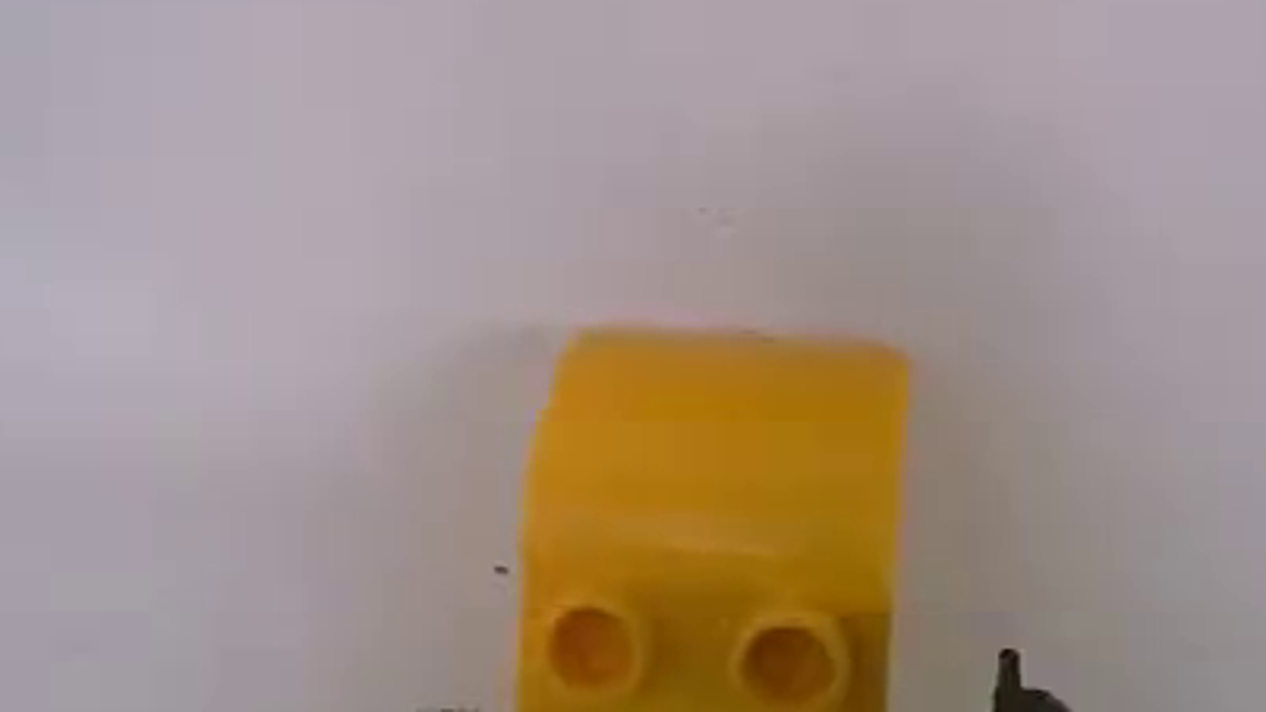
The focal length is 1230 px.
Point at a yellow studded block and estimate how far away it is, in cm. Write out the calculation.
Position in the image: (716, 474)
Endpoints: (522, 656), (887, 678)
Apparent size = √((887 - 522)² + (678 - 656)²) = 366 px
True size ≈ 2.9 cm
Distance = focal length · true size / apparent size = 1230 · 2.9 / 366 = 9.7 cm
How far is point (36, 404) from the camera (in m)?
0.13
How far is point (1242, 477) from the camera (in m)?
0.12
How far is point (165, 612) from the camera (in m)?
0.13
